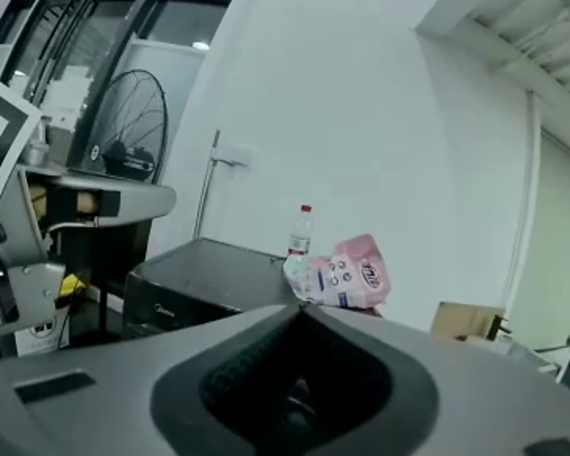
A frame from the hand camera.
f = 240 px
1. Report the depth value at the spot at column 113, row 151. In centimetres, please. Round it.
Measured from the camera, the spot at column 113, row 151 is 88 cm away.
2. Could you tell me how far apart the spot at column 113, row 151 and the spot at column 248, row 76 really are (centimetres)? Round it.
From the spot at column 113, row 151 to the spot at column 248, row 76 it is 76 cm.
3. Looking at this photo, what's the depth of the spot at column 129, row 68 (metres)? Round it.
In camera coordinates, the spot at column 129, row 68 has a depth of 1.41 m.
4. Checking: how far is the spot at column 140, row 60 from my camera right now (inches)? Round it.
From where the picture was taken, the spot at column 140, row 60 is about 55 in away.
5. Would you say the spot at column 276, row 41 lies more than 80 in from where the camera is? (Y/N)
N
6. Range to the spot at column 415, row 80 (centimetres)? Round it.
The spot at column 415, row 80 lies at roughly 110 cm from the camera.
